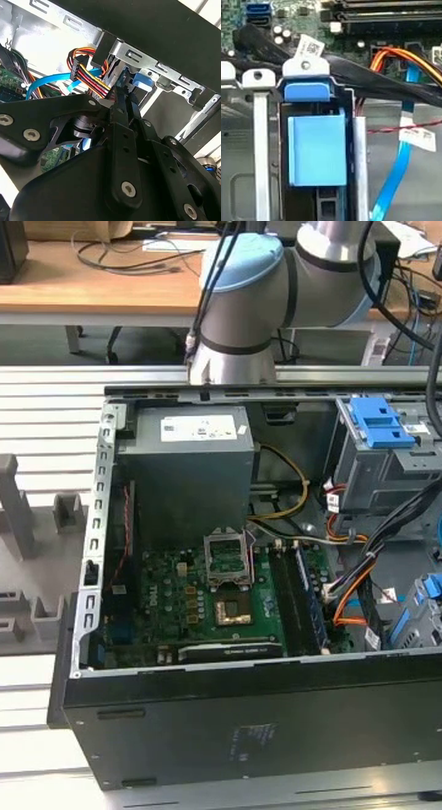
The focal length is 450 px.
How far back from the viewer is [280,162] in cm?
17.1

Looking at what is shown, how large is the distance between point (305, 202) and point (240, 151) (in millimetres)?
161

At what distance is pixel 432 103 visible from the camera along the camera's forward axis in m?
0.260

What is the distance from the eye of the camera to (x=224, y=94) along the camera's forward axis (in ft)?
0.613

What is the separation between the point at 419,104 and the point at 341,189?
0.386 feet

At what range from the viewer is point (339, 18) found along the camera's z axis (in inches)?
11.75

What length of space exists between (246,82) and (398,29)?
0.510 feet

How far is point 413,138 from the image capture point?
0.850 ft

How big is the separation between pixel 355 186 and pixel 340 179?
1.3cm

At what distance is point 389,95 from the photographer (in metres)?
0.256

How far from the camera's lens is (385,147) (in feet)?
1.055

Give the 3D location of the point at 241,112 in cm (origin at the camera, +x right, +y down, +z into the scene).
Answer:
(-5.5, 0.2, 27.5)

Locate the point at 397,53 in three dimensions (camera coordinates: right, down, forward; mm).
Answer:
(40, -34, 277)

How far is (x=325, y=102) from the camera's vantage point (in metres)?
0.173

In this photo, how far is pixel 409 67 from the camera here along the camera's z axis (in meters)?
0.276

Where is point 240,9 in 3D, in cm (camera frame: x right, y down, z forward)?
(-6.3, -7.0, 31.5)

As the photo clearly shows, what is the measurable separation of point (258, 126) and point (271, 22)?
15.7 cm
